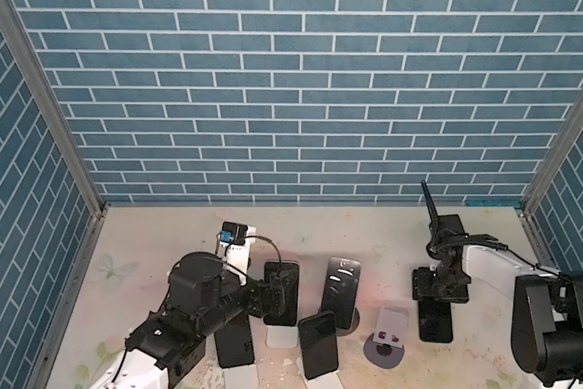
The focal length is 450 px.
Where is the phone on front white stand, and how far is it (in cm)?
(320, 355), 90.1 cm
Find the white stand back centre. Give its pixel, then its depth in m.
(284, 336), 0.980 m
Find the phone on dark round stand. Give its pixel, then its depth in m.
(342, 288), 0.953 m
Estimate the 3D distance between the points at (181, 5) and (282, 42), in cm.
20.8
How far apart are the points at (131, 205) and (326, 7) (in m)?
0.751
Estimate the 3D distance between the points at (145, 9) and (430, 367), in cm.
91.6
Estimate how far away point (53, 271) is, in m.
1.070
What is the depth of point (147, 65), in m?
0.975
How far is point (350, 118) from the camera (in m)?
1.073
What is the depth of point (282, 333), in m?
0.987
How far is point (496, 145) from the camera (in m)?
1.131
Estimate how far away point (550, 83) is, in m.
1.010
